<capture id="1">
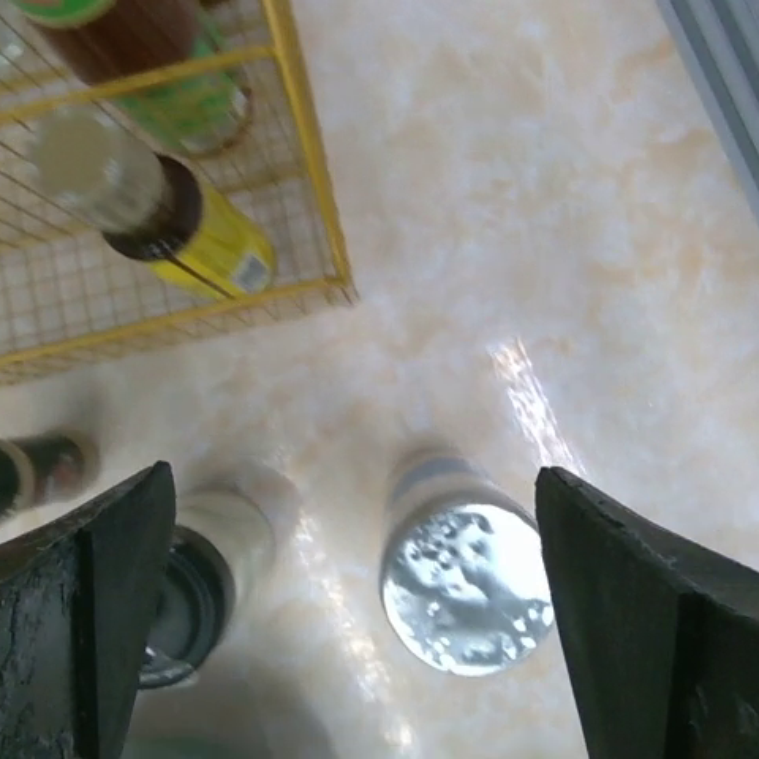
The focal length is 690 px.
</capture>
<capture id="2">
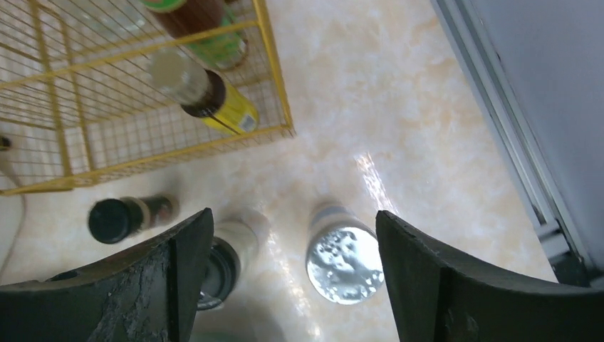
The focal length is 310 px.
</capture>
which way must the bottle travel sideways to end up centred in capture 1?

right

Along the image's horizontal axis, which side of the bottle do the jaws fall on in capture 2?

right

